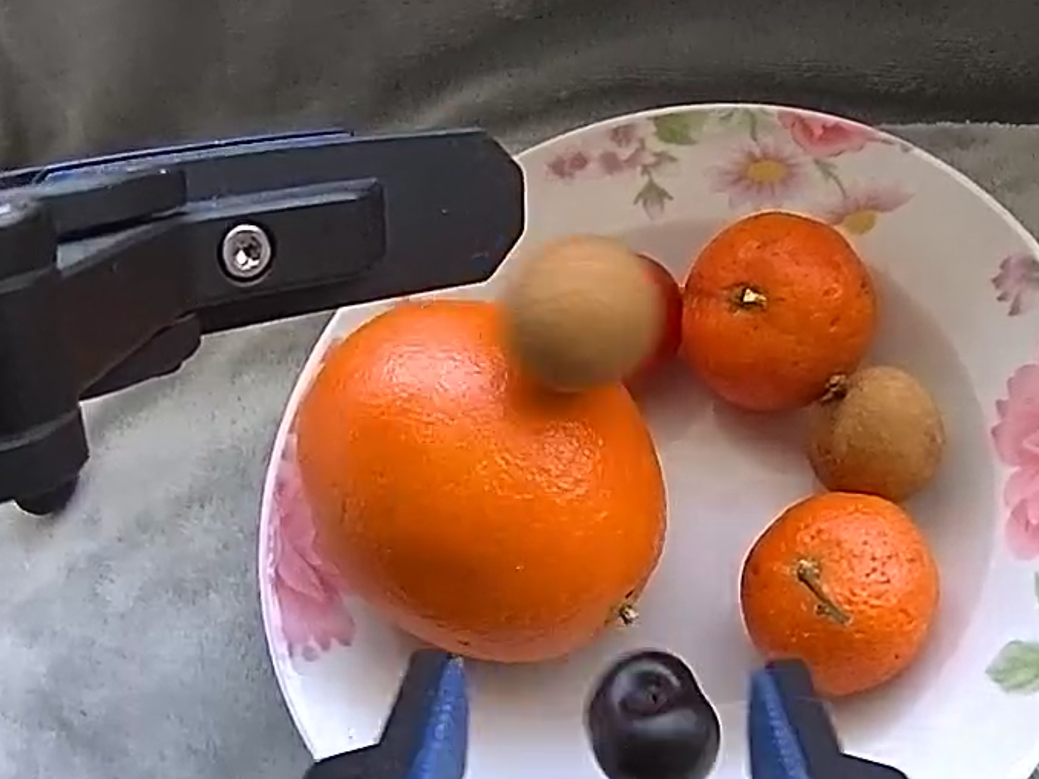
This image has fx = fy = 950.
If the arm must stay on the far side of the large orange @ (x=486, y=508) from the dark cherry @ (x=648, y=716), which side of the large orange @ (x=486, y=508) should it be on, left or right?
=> left
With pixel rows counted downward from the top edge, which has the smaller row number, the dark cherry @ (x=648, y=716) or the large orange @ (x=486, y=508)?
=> the large orange
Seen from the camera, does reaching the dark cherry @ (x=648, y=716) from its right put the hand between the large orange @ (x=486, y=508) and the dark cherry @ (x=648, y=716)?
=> no
